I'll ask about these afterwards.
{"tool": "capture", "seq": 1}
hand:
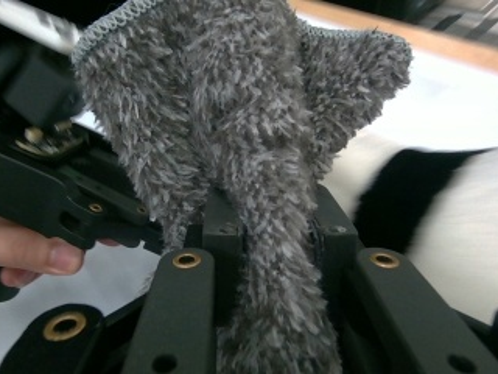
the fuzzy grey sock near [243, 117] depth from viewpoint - 3.3 in
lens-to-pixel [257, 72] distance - 3.4 in
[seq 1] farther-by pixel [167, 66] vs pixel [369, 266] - 1.0 in
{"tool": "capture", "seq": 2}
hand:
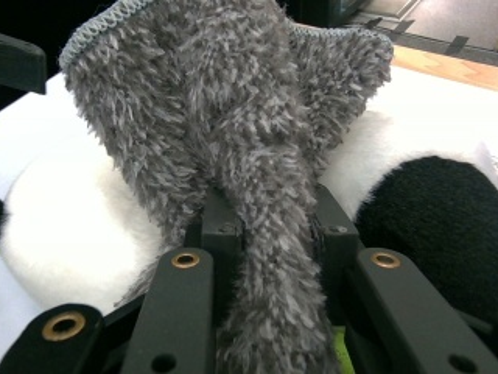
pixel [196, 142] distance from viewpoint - 3.6 in
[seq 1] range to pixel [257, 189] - 3.2 in
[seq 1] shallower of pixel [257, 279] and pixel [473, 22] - Pixel [257, 279]
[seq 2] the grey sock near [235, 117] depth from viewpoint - 3.3 in
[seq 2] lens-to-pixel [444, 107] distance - 12.0 in
